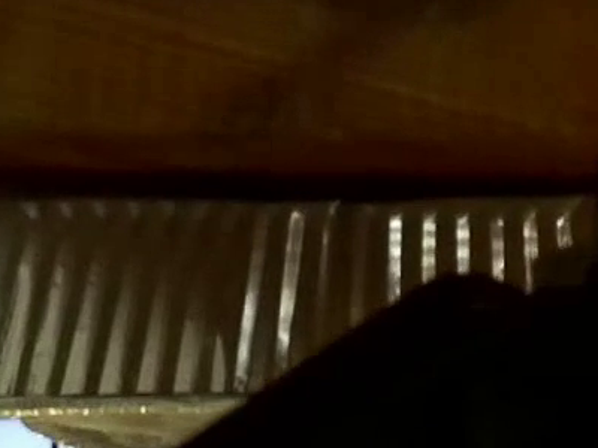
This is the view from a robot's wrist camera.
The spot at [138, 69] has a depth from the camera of 10.0 inches.
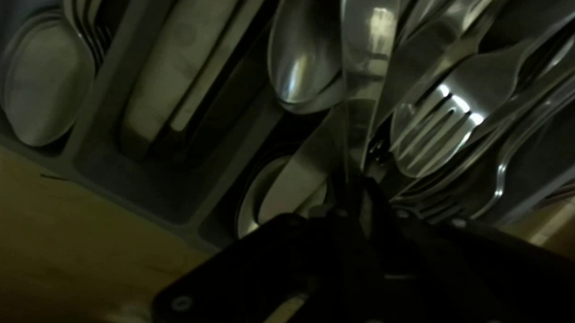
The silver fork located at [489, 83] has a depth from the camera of 5.9 inches.
